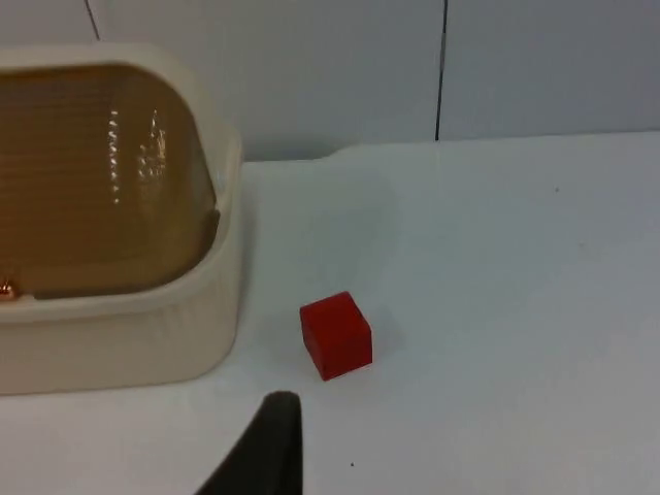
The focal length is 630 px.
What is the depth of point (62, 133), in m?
0.457
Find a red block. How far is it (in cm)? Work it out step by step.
Pixel: (335, 333)
Edges: (322, 299), (351, 371)
Span in the image = √((351 − 322)² + (371 − 299)²) = 78 px
True span ≈ 6.9 cm
Depth = focal length × true span ÷ span in the image = 630 × 6.9 ÷ 78 = 55.7 cm
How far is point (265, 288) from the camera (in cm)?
64.6
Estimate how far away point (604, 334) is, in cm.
57.6
